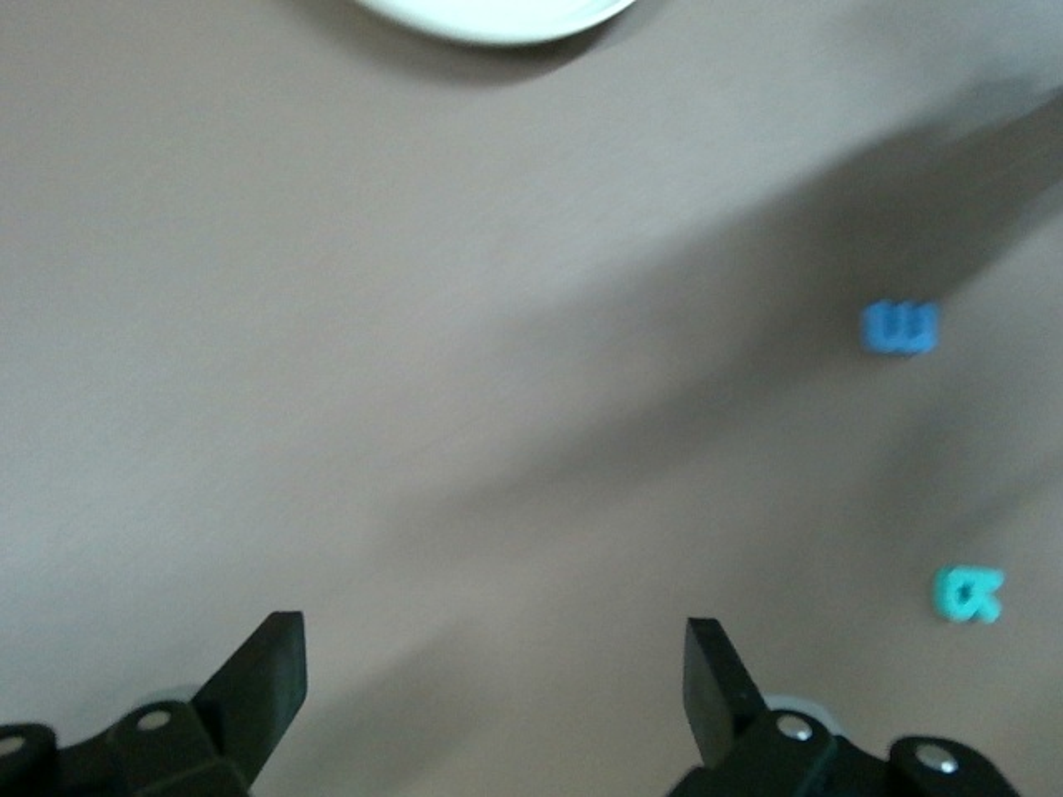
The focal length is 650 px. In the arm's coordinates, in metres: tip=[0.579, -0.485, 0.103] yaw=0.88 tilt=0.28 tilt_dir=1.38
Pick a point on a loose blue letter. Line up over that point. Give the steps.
Loose blue letter: at (901, 326)
Going straight down, the gripper lands at: (449, 567)
Offset right in the image ≈ 0.225 m
Offset up in the image ≈ 0.106 m
Image right, in the arm's axes = (cos(yaw), sin(yaw)) = (cos(0.88), sin(0.88)) = (0.637, 0.771)
Image up, in the arm's axes = (-sin(yaw), cos(yaw)) = (-0.771, 0.637)
Move = offset right * image right + offset up * image up = 0.225 * (0.637, 0.771) + 0.106 * (-0.771, 0.637) = (0.062, 0.241) m
New position = tip + move = (0.579, -0.485) + (0.062, 0.241) = (0.641, -0.244) m
Length of the move = sqrt(0.062^2 + 0.241^2) = 0.249 m
Lined up before the move (within 0.02 m)? 0.249 >= 0.02, so no
